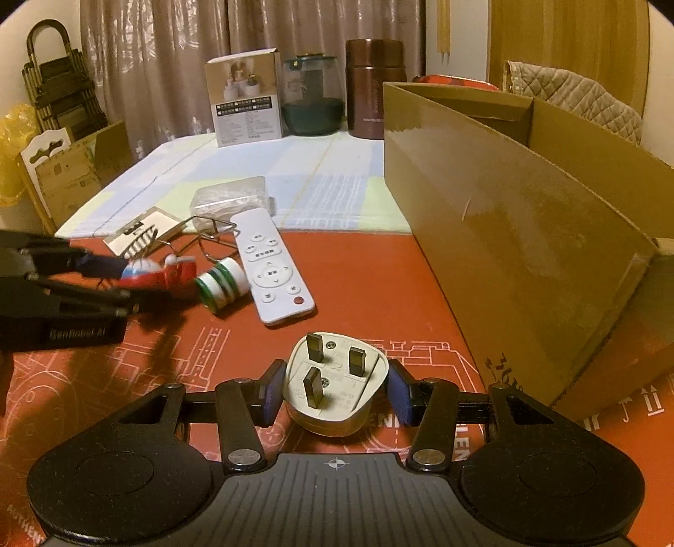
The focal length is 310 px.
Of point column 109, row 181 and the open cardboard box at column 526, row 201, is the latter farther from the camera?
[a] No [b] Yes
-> a
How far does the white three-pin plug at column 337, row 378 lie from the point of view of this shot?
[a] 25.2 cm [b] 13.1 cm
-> b
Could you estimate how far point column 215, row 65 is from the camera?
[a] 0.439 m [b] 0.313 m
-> a
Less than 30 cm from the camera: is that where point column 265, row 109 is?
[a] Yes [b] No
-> b
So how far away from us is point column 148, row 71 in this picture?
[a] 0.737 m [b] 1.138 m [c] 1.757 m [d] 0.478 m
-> b
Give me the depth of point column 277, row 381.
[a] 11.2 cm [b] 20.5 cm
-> a
